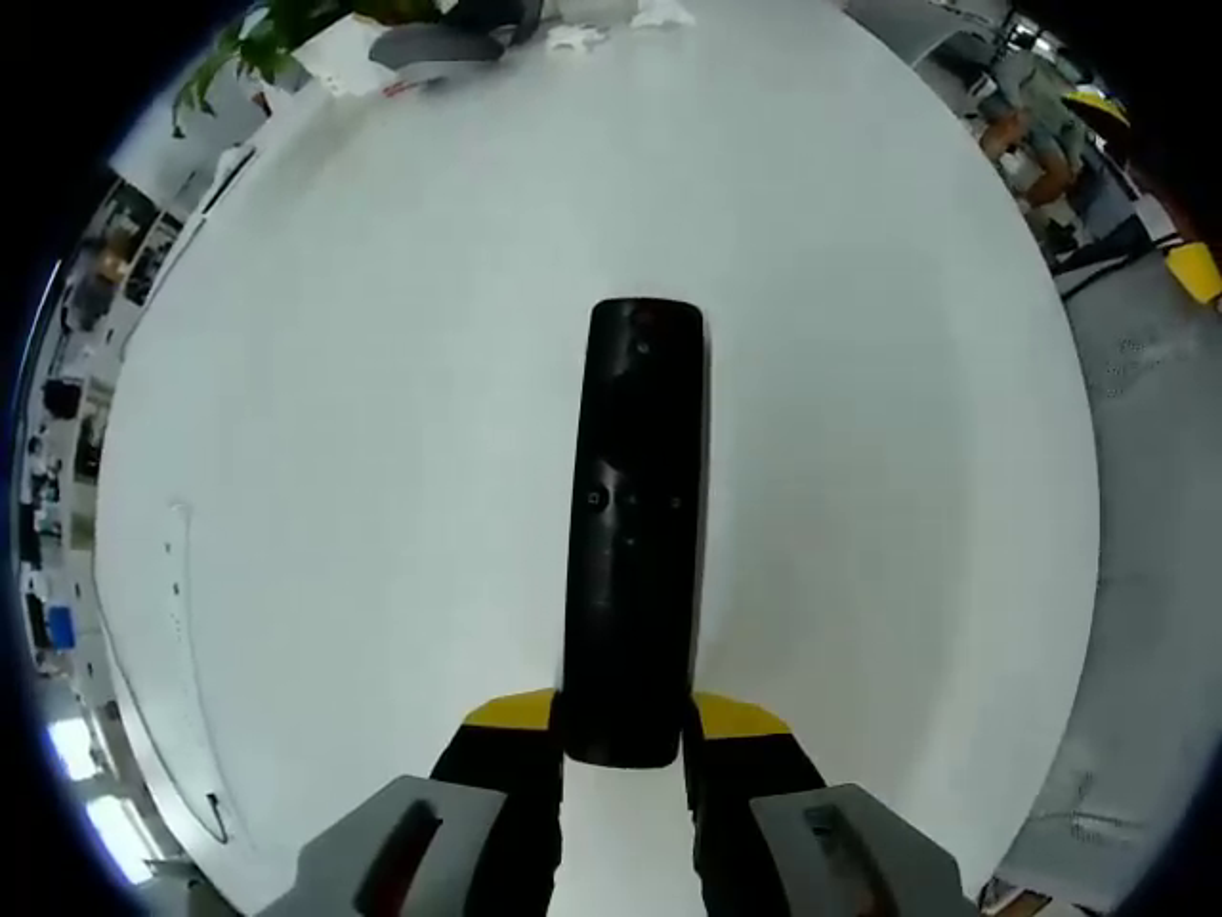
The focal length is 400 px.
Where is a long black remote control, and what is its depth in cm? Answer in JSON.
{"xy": [638, 476], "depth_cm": 11.0}
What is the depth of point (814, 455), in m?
0.127
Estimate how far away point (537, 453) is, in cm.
13.1
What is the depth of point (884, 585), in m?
0.121
